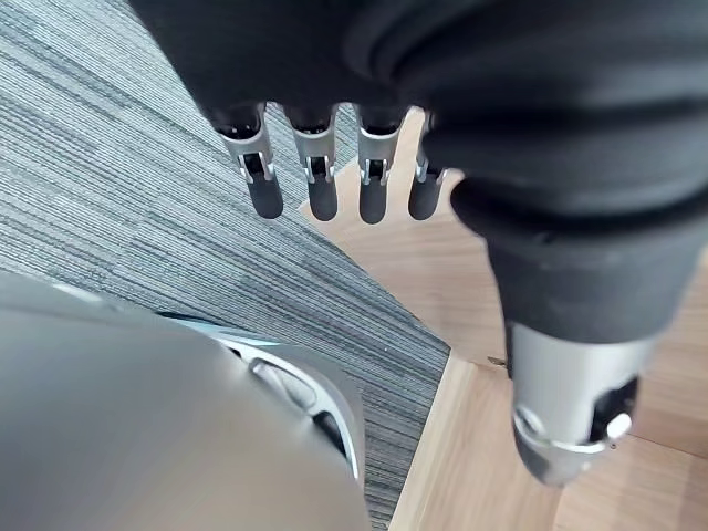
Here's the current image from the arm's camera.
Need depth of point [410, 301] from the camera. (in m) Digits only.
0.56
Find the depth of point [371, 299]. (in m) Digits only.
0.63
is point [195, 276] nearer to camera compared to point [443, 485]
yes
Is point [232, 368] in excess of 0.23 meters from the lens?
no
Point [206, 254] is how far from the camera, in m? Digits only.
0.51
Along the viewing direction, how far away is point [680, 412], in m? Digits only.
0.36
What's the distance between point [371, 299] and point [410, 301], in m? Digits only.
0.09
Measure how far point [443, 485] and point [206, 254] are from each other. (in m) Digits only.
0.56
